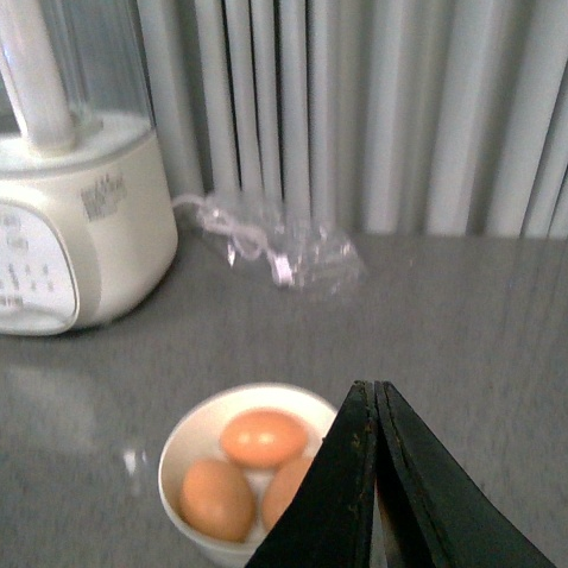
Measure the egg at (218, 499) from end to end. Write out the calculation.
Actual size: about 4.5 cm
Edge pixels: (182, 489), (256, 510)
Size in the image = sqrt((256 - 182)^2 + (510 - 489)^2) = 77 px
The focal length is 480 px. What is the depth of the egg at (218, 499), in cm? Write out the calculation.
Distance from the camera = focal length * actual size / size in the image = 480 * 4.5 / 77 = 28.1 cm
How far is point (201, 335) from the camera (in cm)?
46.3
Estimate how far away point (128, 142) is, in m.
0.428
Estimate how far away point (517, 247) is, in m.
0.628
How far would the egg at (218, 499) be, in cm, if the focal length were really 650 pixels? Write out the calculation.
Distance from the camera = focal length * actual size / size in the image = 650 * 4.5 / 77 = 38.0 cm
